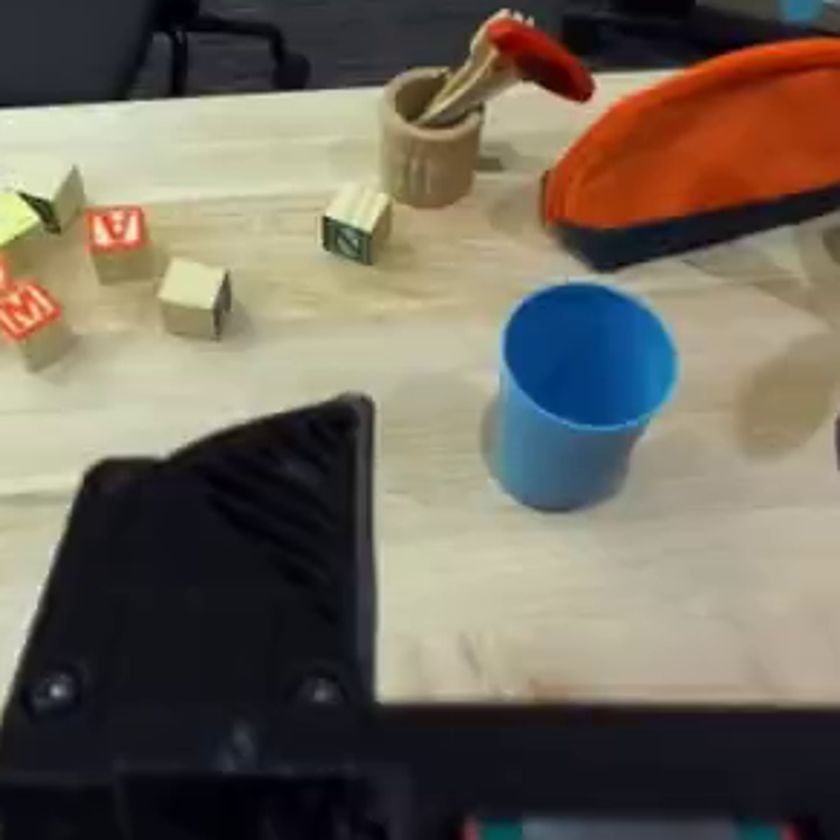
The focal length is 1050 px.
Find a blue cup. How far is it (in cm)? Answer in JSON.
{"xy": [575, 394], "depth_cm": 52.3}
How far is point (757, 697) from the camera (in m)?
0.474
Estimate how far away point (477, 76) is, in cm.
57.8
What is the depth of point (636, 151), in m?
0.566
